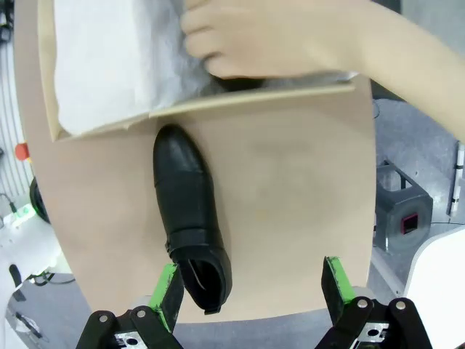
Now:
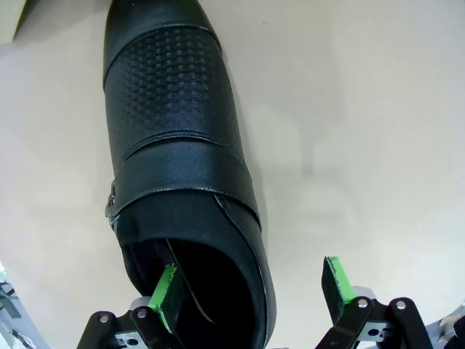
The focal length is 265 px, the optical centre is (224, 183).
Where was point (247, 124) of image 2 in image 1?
[230, 203]
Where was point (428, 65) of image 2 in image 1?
[325, 174]
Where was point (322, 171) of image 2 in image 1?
[264, 223]
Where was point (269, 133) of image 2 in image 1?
[240, 207]
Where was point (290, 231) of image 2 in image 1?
[249, 247]
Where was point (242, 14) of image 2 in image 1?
[230, 152]
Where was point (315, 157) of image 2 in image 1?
[260, 217]
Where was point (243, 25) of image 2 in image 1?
[230, 158]
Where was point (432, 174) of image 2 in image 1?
[322, 225]
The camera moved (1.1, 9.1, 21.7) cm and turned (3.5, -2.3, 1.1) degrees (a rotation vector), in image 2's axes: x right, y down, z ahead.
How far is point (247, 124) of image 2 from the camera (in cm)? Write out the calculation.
Match in image 1: (230, 203)
Lens distortion: small
Corrected for the turn = (230, 203) rotated by (-3.5, 2.3, -1.1) degrees = (241, 219)
Shift in y = 219 - 124 = 95 px
Pixels from centre = 219 - 183 = 36 px
Depth = (focal length * move down - pixels from centre * move ahead) / shift = (265 * 9.1 - 36 * 21.7) / 95 = (2411.5 - 781.2) / 95 = 1630.3 / 95 = 17.2 cm
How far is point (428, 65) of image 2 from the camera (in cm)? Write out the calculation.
Match in image 1: (325, 174)
Lens distortion: too large to triangulate
Estimated depth ≈ 13.6 cm
